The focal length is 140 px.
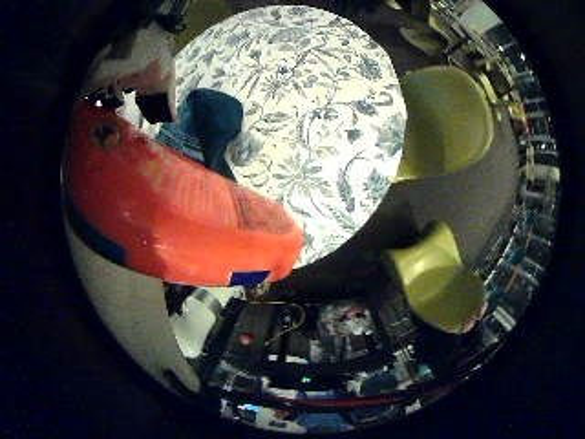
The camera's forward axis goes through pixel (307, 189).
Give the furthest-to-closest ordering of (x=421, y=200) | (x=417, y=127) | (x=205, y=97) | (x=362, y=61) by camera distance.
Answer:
(x=421, y=200) → (x=417, y=127) → (x=362, y=61) → (x=205, y=97)

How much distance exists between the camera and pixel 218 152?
9.72 inches

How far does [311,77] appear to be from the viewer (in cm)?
27.7

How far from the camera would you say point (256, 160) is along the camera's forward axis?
291 millimetres

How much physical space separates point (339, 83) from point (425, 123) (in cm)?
45.5

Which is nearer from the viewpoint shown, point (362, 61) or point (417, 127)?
point (362, 61)

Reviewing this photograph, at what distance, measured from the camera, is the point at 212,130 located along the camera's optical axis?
23.4 centimetres

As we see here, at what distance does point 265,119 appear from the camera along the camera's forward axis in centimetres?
28.4

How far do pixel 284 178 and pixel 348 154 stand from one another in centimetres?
14.7

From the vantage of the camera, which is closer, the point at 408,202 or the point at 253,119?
the point at 253,119

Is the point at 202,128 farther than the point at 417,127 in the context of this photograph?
No

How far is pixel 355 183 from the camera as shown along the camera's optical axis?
29.3 cm

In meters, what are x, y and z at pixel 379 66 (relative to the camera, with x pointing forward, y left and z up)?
(0.270, -0.179, 0.310)

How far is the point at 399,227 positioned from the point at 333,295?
94.6 cm

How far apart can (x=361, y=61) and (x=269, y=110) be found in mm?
272

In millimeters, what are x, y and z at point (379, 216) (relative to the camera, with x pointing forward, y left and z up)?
(1119, -591, -291)

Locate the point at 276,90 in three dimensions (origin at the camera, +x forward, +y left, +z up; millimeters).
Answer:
(280, 82, 217)

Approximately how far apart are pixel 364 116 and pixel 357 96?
0.053m

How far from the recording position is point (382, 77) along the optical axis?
273mm

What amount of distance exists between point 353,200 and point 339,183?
0.050 meters

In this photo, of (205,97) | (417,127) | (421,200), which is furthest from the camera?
(421,200)

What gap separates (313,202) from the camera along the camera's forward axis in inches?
11.66

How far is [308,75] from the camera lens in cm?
27.7
